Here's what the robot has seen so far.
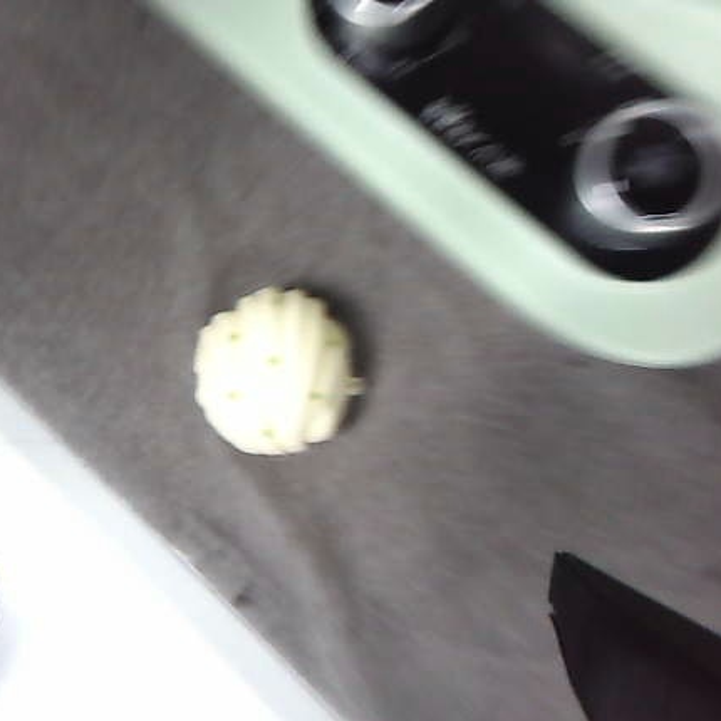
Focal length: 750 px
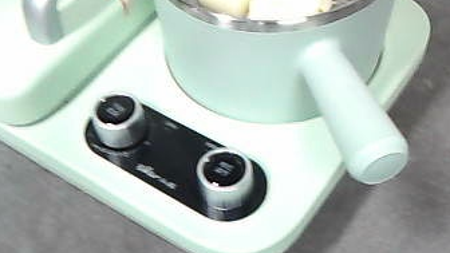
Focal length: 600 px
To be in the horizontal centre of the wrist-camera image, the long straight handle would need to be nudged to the left.
